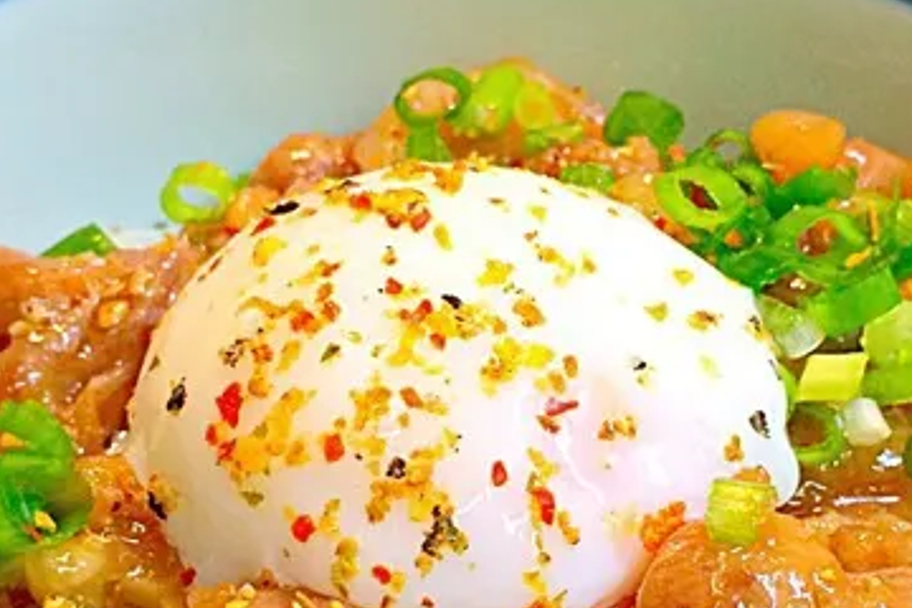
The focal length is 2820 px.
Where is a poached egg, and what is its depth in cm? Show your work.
Pixel: (452, 399)
Endpoints: (133, 414), (781, 383)
Apparent span = sqrt((781 - 133)**2 + (414 - 383)**2) = 649 px
Actual span ~ 5.2 cm
Depth = focal length * actual span / apparent span = 2820 * 5.2 / 649 = 22.6 cm
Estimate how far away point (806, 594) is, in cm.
21.3
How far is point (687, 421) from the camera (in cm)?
22.6
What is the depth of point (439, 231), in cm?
23.4
